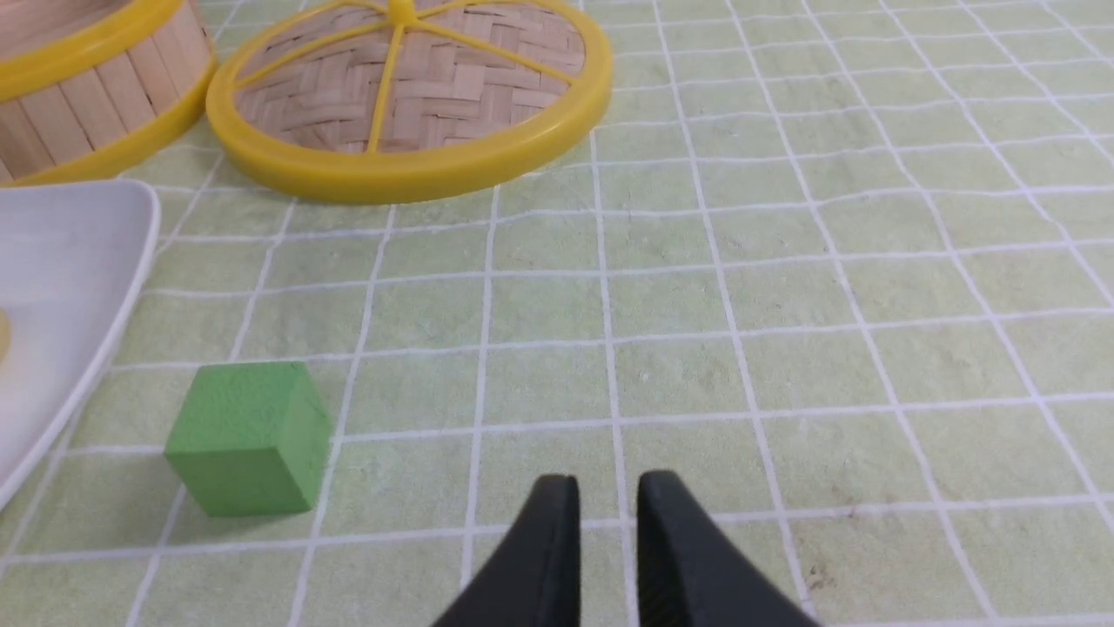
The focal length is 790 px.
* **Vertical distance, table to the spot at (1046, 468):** 0 centimetres
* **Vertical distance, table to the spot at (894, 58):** 0 centimetres
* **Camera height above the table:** 22 centimetres
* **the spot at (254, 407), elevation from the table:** 4 centimetres
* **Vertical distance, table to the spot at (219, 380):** 4 centimetres
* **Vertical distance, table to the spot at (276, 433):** 4 centimetres
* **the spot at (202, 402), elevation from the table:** 4 centimetres
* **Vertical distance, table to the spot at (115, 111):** 3 centimetres
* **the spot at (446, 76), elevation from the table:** 3 centimetres
